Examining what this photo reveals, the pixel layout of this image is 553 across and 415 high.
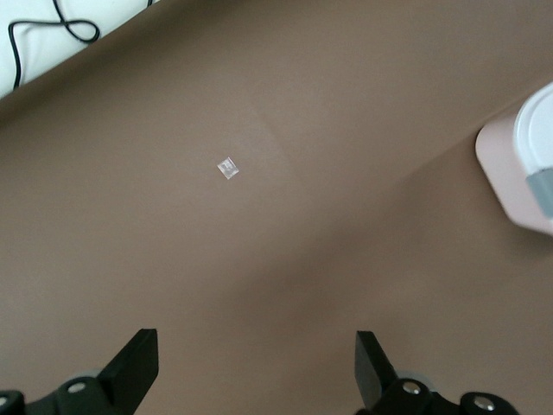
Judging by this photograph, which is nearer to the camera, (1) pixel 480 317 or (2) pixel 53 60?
(2) pixel 53 60

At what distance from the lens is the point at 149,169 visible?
0.543 m

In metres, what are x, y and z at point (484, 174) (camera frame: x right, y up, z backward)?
(0.346, 0.062, -0.561)

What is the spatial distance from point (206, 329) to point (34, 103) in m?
0.459

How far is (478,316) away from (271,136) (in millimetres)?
473

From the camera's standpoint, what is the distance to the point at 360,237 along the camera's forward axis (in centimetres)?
56.3

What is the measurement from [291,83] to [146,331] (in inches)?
18.62

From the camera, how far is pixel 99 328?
56.1 cm

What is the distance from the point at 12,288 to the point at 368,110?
0.658 m

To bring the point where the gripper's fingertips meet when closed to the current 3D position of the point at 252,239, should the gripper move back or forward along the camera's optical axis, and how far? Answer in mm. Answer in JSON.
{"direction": "forward", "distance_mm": 393}

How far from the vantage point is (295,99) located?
541mm

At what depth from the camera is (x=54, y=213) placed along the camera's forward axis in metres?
0.543

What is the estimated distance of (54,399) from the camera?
101 millimetres

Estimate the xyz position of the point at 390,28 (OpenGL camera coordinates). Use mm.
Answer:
(179, 295, -536)

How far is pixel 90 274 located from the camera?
1.815 ft

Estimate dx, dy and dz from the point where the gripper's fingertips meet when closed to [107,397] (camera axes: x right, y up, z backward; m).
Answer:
(-0.045, 0.002, 0.057)

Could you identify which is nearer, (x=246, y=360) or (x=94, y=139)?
(x=94, y=139)

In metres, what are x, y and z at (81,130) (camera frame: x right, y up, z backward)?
(-0.317, 0.129, -0.534)

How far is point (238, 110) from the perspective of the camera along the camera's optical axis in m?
0.539

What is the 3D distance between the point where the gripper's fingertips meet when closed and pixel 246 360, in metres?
0.455

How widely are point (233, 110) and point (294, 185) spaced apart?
15.6cm

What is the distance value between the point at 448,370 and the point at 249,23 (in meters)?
0.678

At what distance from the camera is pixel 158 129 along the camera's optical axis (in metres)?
0.537

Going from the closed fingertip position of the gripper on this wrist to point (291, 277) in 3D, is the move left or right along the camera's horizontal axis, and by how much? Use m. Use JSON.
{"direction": "right", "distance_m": 0.031}
